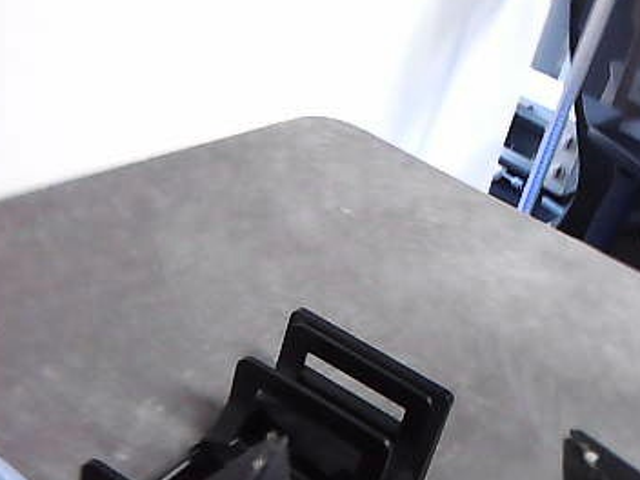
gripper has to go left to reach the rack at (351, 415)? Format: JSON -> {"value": true}
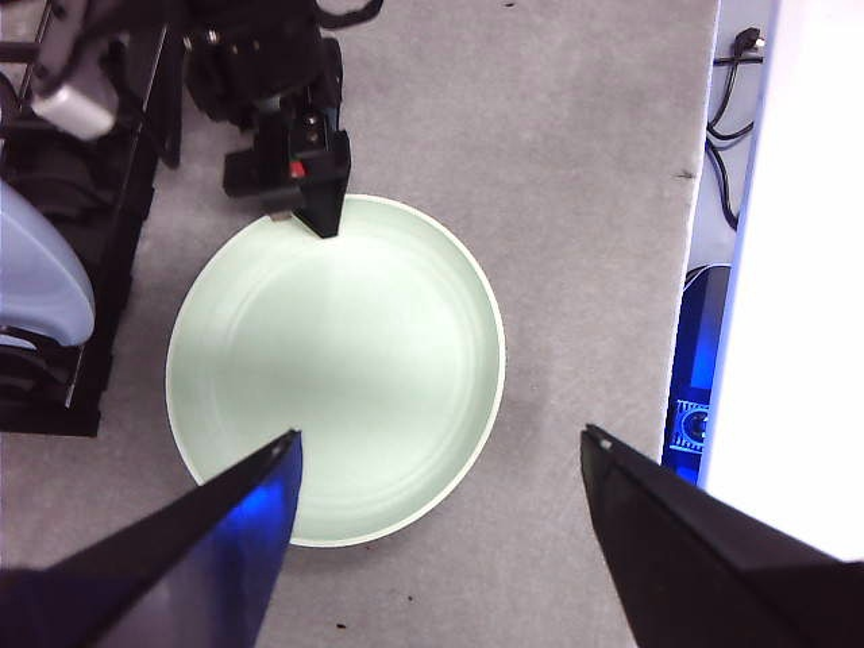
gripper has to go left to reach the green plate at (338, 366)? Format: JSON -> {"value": true}
